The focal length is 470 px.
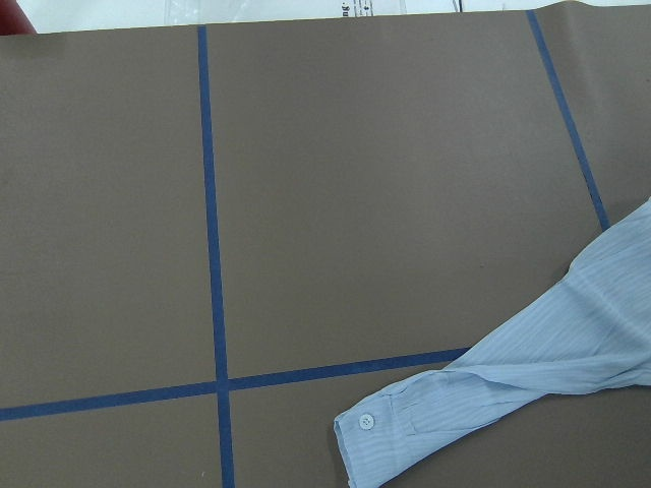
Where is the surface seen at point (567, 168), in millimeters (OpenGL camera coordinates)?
(260, 85, -511)

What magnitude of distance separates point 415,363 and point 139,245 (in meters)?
0.279

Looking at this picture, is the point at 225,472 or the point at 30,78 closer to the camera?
the point at 225,472

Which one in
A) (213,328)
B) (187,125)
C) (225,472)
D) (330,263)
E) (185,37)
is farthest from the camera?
(185,37)

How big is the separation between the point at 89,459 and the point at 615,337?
1.574ft

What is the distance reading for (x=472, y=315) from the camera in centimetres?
44.8

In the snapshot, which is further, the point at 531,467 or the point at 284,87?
the point at 284,87

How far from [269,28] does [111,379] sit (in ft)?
1.337

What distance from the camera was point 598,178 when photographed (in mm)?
510

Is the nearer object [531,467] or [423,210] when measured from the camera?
[531,467]

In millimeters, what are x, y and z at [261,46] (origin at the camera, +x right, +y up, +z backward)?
(-72, 227, -534)

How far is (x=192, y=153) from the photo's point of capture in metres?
0.483

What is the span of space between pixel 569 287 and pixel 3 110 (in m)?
0.597

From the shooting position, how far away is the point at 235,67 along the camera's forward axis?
52.2cm

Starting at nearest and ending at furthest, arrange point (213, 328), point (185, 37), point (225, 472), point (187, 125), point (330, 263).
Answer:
point (225, 472)
point (213, 328)
point (330, 263)
point (187, 125)
point (185, 37)

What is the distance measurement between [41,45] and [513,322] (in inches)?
22.51

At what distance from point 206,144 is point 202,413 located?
0.262 meters

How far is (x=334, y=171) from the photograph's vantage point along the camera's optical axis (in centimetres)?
48.8

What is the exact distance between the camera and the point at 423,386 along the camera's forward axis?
1.366 ft

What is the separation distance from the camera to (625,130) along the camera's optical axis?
53.3cm

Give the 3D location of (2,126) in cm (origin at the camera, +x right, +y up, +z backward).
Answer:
(-32.8, 12.2, -47.7)

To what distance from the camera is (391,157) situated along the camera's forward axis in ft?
1.637

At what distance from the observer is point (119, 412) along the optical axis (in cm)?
39.7
